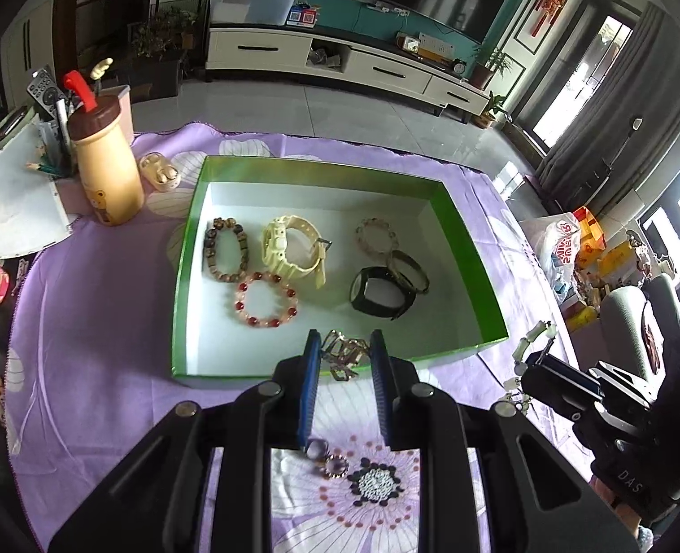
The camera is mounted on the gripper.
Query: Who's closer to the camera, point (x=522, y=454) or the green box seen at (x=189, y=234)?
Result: The nearer one is point (x=522, y=454).
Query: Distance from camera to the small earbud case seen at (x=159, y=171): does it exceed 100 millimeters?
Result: Yes.
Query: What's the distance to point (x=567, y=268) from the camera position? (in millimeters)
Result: Around 840 millimeters.
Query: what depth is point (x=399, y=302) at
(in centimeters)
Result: Roughly 29.2 centimeters.
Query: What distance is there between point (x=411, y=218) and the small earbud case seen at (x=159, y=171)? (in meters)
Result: They're about 0.342 meters apart.
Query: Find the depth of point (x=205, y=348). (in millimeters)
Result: Close to 213 millimeters.
